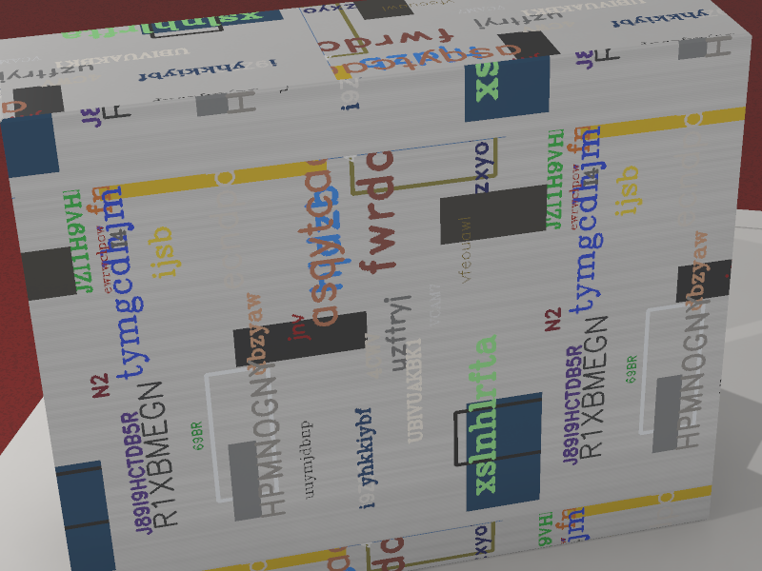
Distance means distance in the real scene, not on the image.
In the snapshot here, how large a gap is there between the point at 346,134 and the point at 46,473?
0.195 meters

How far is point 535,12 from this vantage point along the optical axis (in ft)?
1.506

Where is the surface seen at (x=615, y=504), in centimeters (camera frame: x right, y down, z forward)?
(7.3, 6.9, 51.2)

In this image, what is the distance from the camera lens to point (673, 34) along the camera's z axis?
1.449ft

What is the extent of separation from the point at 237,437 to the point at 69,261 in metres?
0.075

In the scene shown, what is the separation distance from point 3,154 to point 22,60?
3.875 feet

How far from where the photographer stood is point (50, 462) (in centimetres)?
56.2

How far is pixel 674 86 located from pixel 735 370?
184mm

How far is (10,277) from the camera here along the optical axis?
1.376 m

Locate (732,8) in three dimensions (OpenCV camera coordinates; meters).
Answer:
(0.403, -0.318, 1.873)

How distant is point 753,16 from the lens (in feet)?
6.062

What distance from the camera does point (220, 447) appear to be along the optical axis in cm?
46.8

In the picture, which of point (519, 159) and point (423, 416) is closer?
point (519, 159)

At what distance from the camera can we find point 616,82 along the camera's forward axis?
439 millimetres

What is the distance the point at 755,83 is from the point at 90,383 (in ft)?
4.402

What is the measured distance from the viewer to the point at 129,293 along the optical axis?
0.437 m

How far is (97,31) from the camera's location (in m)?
0.456

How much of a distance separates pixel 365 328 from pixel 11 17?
1.551 metres

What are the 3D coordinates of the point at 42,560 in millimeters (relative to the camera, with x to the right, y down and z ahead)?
(-107, 87, 517)
